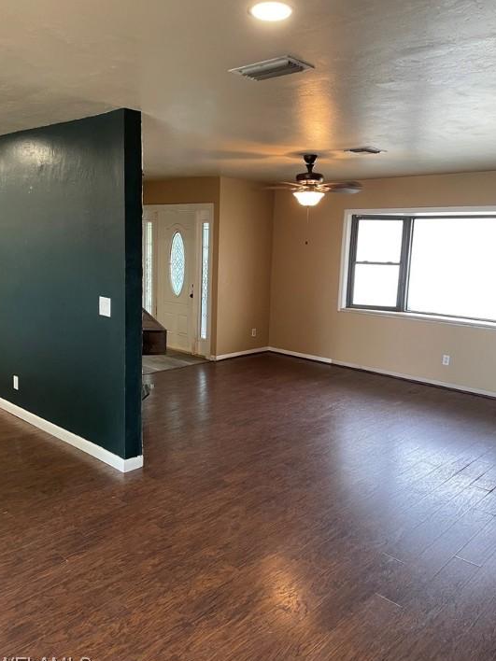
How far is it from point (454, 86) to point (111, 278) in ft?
7.84

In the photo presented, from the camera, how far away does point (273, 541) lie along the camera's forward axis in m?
2.85

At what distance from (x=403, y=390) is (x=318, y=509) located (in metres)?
3.13

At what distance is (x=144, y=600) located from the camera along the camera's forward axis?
234 centimetres

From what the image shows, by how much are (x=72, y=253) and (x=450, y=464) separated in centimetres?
332

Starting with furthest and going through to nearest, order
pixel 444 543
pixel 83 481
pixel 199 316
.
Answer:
1. pixel 199 316
2. pixel 83 481
3. pixel 444 543

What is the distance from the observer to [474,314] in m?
6.03

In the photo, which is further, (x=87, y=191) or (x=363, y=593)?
(x=87, y=191)

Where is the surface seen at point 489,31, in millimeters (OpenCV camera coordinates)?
(952, -1178, 2006)

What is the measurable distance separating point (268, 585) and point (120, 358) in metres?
1.79

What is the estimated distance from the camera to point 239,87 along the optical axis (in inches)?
110

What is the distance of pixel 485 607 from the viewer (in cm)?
239

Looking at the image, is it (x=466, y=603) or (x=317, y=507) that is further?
(x=317, y=507)

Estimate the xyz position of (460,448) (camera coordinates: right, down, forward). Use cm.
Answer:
(179, 99, 430)

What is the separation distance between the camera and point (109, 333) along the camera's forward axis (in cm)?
360

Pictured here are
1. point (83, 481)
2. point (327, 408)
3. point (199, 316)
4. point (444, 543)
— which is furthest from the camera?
point (199, 316)

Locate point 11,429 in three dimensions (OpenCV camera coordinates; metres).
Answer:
(-2.01, 0.85, 4.34)

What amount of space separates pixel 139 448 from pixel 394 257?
433 centimetres

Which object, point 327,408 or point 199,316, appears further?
point 199,316

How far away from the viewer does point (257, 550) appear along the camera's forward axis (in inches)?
109

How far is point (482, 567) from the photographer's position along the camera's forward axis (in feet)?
8.81

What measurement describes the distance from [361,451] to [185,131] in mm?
2908

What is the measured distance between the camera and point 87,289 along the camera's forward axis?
3.75 m
